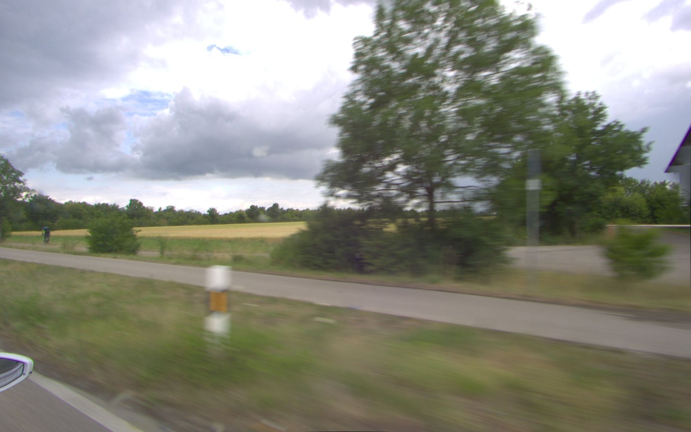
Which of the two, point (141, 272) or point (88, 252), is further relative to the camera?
point (88, 252)

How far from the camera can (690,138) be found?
1293 inches

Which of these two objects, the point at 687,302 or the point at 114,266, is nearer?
the point at 687,302

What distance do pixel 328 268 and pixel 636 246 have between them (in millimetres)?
7926

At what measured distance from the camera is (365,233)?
36.9ft

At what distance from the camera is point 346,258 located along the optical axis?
37.1 feet

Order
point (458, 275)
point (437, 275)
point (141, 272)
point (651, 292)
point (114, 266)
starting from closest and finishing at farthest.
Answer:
point (651, 292) < point (437, 275) < point (458, 275) < point (141, 272) < point (114, 266)

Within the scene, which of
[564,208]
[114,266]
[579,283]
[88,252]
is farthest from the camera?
[564,208]

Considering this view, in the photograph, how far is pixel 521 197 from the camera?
9110 millimetres

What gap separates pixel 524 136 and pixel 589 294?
4453 millimetres

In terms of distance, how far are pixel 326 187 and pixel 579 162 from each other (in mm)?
16956

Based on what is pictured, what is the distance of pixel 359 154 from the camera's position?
871 cm

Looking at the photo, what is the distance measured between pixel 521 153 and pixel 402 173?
13.7 ft

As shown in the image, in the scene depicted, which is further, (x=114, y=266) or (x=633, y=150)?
(x=633, y=150)

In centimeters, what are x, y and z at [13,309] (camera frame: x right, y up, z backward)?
(-487, -122, -518)

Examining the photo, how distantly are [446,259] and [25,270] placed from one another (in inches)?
499

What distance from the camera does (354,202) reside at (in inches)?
422

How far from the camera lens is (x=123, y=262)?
13904 millimetres

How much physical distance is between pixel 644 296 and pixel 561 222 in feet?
54.5

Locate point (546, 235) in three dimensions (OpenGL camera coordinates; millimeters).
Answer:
(12292, -761, -21605)

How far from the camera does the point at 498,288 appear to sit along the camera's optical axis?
25.7 ft

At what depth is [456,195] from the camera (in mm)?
9670

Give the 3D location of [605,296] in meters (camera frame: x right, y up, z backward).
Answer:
(4.83, -1.33, -6.57)
